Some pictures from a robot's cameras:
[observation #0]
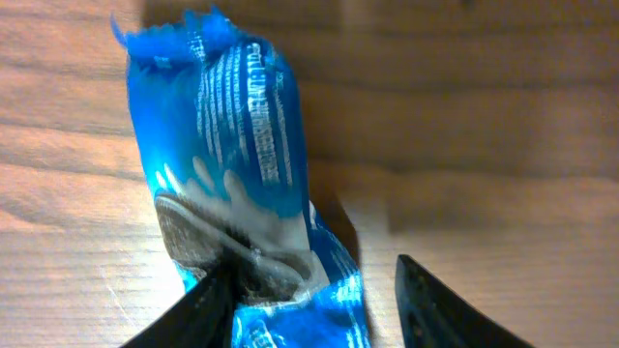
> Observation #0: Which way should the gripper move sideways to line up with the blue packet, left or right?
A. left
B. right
A.
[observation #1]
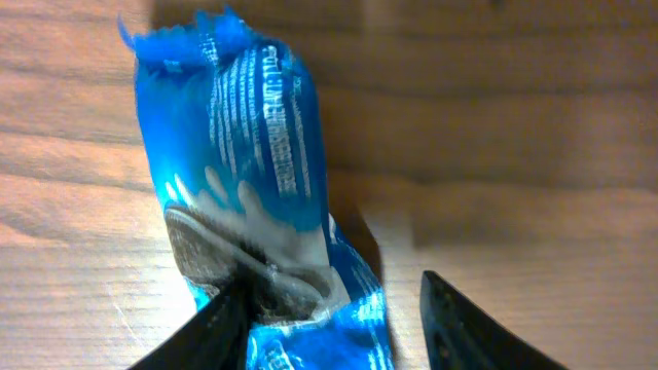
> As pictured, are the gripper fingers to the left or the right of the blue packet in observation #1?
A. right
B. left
A.
